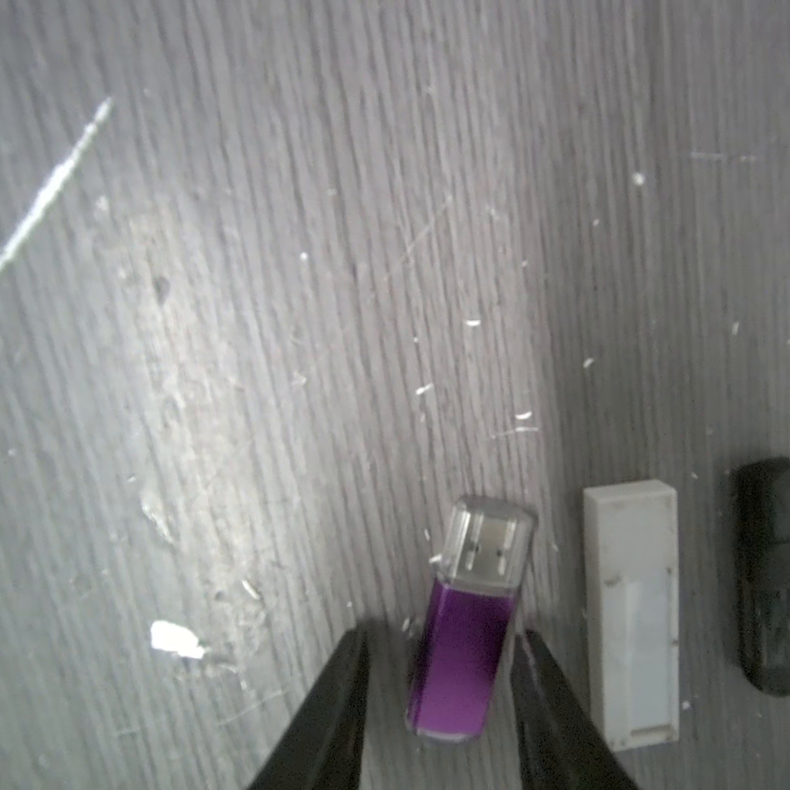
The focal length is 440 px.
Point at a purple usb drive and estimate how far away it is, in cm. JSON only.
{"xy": [459, 656], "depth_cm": 9.1}
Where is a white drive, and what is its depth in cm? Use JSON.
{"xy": [635, 615], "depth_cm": 9.3}
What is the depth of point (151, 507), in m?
0.087
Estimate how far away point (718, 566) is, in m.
0.103
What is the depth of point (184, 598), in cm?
9.0
